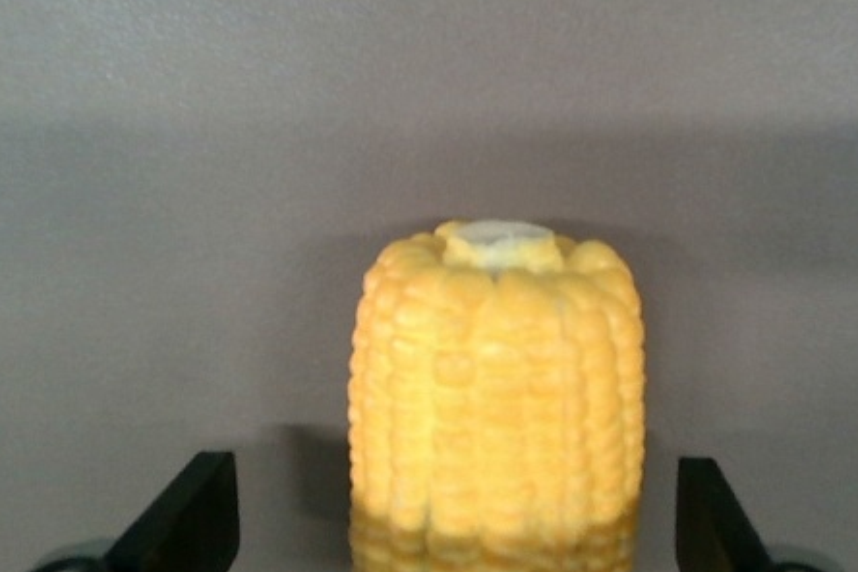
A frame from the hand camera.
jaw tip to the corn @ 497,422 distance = 5.9 centimetres
